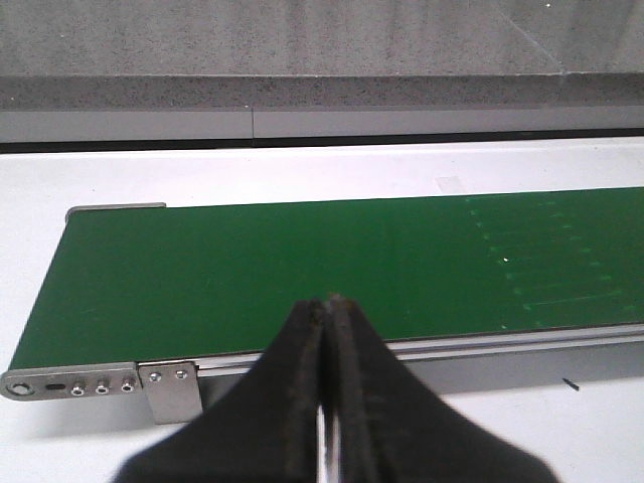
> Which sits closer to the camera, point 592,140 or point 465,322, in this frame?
Point 465,322.
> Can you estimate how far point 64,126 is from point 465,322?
19.4 inches.
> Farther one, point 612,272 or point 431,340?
Point 612,272.
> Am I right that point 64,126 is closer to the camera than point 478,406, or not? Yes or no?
No.
